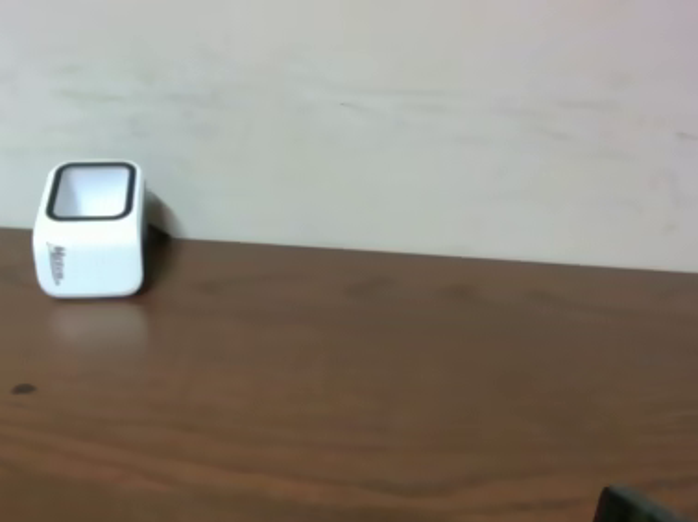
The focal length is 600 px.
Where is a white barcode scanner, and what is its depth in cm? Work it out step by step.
Position in the image: (89, 224)
Endpoints: (34, 229), (144, 229)
Apparent size = 144 − 34 = 110 px
Physical size ≈ 8.7 cm
Distance from the camera = focal length × physical size / apparent size = 600 × 8.7 / 110 = 47.5 cm
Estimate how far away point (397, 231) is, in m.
0.592
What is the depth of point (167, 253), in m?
0.588
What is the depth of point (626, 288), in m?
0.545
